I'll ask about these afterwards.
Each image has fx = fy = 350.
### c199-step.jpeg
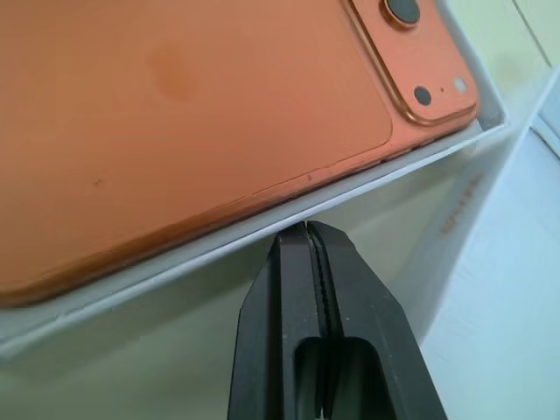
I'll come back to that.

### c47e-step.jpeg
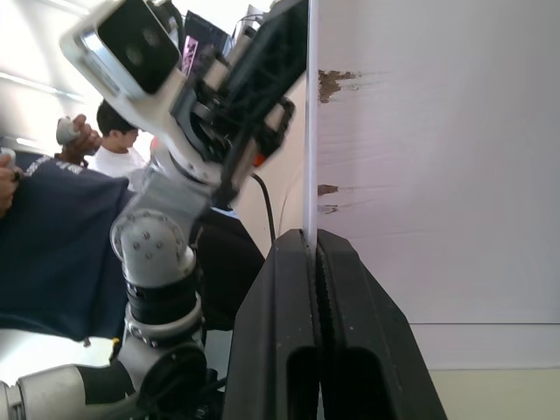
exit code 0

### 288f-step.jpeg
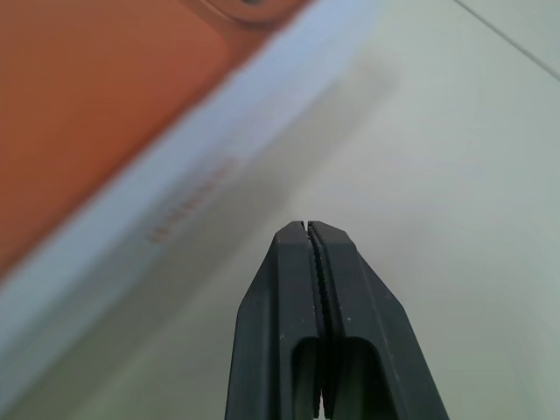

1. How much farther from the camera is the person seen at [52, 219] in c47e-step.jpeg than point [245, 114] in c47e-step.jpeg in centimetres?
79.4 centimeters.
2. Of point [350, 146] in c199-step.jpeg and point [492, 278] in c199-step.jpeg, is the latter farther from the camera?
Yes.
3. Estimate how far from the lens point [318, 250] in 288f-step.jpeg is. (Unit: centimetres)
7.5 centimeters.
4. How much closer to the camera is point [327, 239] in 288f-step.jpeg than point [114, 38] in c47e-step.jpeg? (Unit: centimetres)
8.2 centimeters.
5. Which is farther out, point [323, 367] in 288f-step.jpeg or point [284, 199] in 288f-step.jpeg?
Point [284, 199] in 288f-step.jpeg.
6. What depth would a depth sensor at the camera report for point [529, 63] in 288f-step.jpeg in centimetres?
18.4 centimeters.
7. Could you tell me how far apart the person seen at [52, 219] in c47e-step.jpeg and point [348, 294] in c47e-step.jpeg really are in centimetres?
110.1 centimeters.
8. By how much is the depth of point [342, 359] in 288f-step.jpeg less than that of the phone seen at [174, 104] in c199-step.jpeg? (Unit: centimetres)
2.4 centimeters.
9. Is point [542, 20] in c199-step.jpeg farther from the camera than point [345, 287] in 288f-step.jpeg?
Yes.
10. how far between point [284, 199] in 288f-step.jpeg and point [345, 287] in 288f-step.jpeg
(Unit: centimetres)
6.1 centimeters.
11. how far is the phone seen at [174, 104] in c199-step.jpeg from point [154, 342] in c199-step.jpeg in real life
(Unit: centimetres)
6.1 centimeters.
